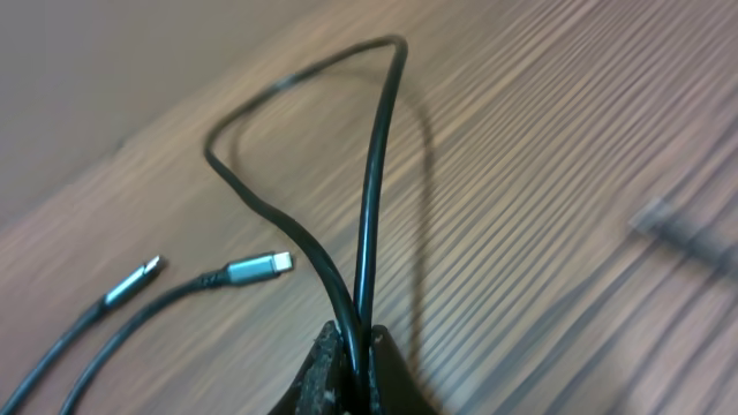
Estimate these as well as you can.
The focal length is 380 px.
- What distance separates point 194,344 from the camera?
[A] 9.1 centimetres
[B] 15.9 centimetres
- B
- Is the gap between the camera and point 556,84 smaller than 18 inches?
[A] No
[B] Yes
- B
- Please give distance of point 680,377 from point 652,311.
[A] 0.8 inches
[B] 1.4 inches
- A
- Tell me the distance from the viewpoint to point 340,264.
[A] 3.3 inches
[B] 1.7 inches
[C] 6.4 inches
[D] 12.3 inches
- C
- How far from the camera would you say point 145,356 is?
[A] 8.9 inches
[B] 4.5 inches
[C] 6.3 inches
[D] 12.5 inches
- C
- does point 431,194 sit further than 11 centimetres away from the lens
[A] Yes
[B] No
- A
